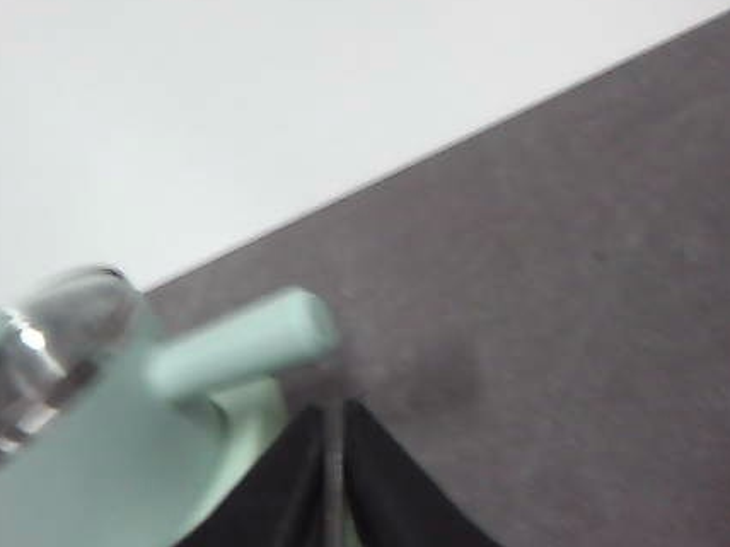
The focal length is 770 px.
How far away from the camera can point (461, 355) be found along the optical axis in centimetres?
45.2

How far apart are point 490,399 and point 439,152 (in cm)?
37.2

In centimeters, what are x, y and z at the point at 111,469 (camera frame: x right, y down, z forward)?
(-10.6, 8.2, 32.3)

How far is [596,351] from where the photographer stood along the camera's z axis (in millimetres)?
401

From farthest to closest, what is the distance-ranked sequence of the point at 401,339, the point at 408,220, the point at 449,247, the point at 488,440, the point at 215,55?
1. the point at 215,55
2. the point at 408,220
3. the point at 449,247
4. the point at 401,339
5. the point at 488,440

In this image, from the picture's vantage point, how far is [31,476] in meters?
0.303

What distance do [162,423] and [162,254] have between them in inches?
18.71

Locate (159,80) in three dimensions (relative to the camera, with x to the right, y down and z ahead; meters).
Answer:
(-0.192, -0.181, 0.707)

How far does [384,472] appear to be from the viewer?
0.097m

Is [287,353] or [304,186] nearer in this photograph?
[287,353]

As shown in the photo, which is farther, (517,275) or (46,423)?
(517,275)

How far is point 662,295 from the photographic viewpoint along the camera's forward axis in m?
0.413

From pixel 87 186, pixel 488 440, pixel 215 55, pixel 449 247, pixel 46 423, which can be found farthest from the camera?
pixel 87 186

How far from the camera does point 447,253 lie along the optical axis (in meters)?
0.561

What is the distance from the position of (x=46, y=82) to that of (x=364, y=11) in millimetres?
305

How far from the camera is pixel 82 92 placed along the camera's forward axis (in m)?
0.712

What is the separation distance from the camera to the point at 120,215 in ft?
2.540

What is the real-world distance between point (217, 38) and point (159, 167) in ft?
0.470

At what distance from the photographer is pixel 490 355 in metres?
0.439

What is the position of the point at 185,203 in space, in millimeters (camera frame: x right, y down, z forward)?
(-182, -71, 768)

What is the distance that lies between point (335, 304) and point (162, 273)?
0.980 ft

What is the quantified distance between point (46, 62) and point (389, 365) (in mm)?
458

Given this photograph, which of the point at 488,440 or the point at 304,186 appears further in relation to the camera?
the point at 304,186
